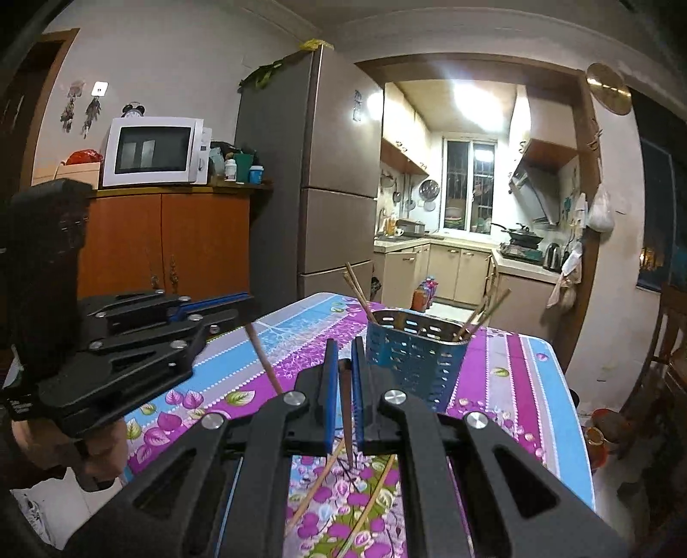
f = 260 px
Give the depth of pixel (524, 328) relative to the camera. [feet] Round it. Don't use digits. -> five feet
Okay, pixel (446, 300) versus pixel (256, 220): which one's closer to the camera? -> pixel (256, 220)
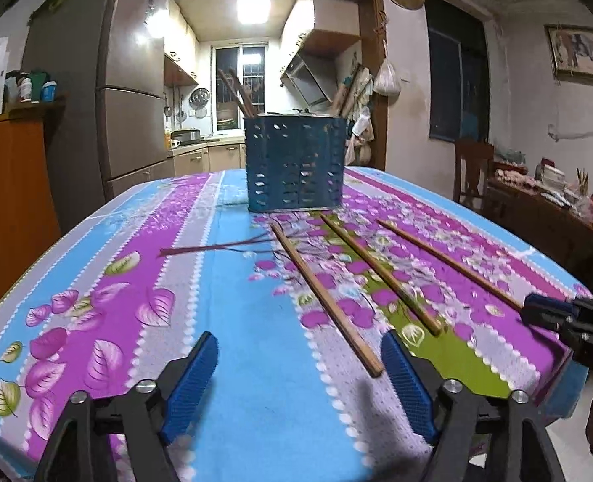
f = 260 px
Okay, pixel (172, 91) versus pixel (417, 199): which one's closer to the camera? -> pixel (417, 199)
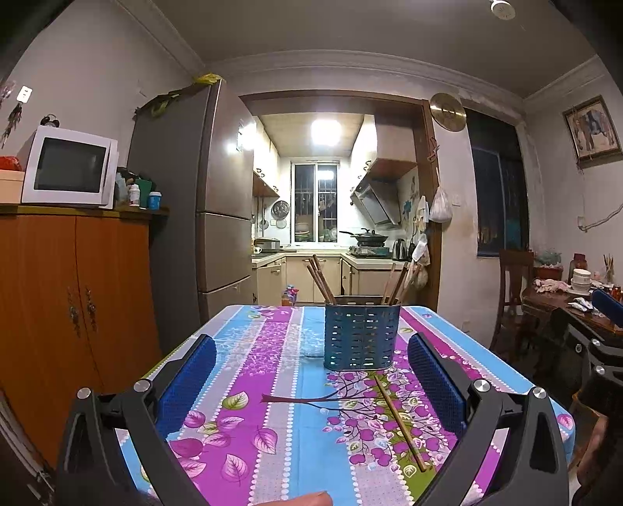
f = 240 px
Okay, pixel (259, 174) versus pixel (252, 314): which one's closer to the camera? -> pixel (252, 314)
